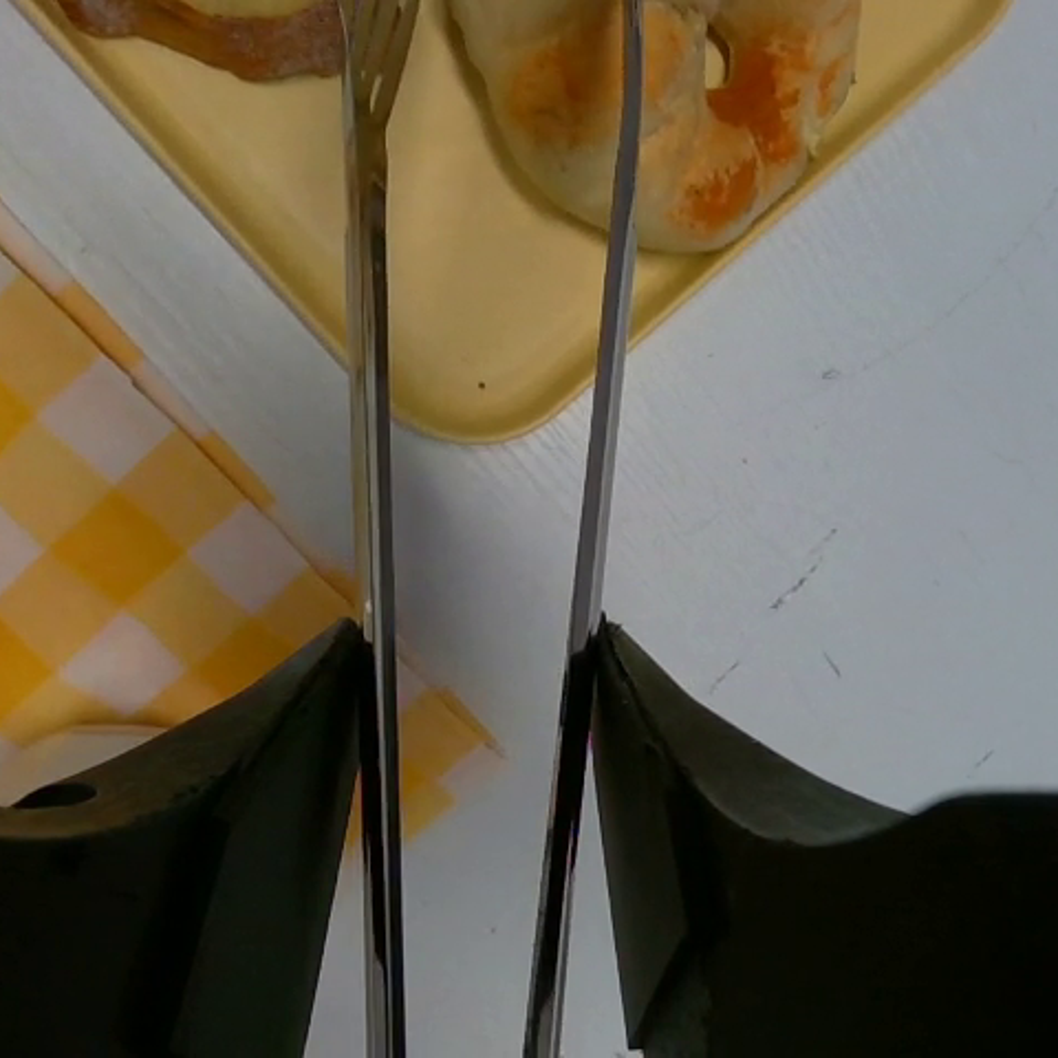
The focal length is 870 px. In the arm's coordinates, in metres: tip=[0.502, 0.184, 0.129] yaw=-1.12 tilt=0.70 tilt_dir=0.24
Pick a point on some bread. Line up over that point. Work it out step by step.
Bread: at (726, 148)
Spot straight below the gripper: (428, 522)
Error right in the picture ~ 0.074 m
Error up in the picture ~ 0.100 m
Picture right, in the arm's axes = (cos(yaw), sin(yaw)) = (cos(-1.12), sin(-1.12)) = (0.436, -0.900)
Picture up, in the arm's axes = (-sin(yaw), cos(yaw)) = (0.900, 0.436)
Move = error right * picture right + error up * picture up = 0.074 * (0.436, -0.900) + 0.100 * (0.900, 0.436) = (0.122, -0.023) m
Target = tip + move = (0.502, 0.184) + (0.122, -0.023) = (0.624, 0.161) m
Length of the move = sqrt(0.122**2 + (-0.023)**2) = 0.124 m
Lined up already (within 0.02 m)? 0.124 >= 0.02, so no
